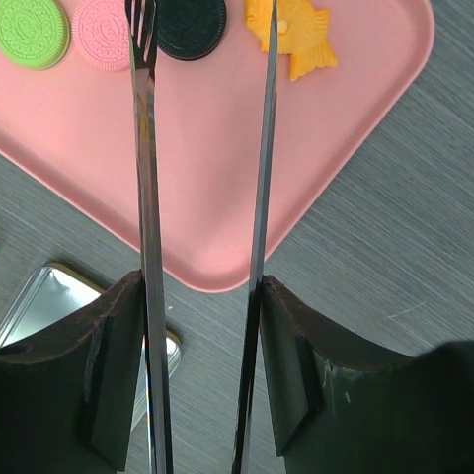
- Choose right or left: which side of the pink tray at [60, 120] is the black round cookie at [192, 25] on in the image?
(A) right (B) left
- (A) right
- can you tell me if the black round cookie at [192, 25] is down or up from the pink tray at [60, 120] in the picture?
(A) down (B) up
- (B) up
